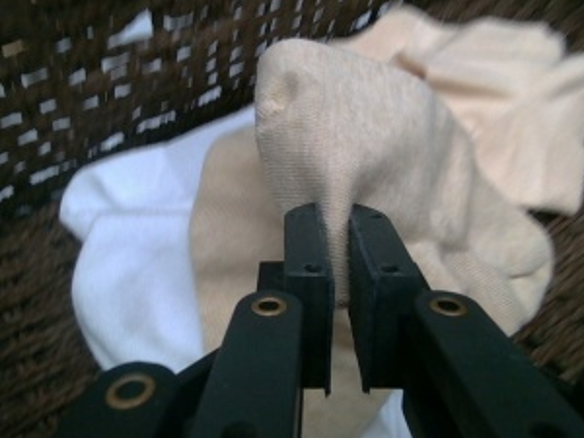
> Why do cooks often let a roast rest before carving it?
Resting helps the meat hold on to its juices when it is cut.
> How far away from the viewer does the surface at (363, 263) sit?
0.084 metres
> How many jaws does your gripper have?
Two jaws
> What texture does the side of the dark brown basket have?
An open woven texture
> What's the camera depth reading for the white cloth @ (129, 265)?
0.140 metres
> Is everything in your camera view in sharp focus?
No, the image is rather soft, and the basket and fabric in the background are blurry.
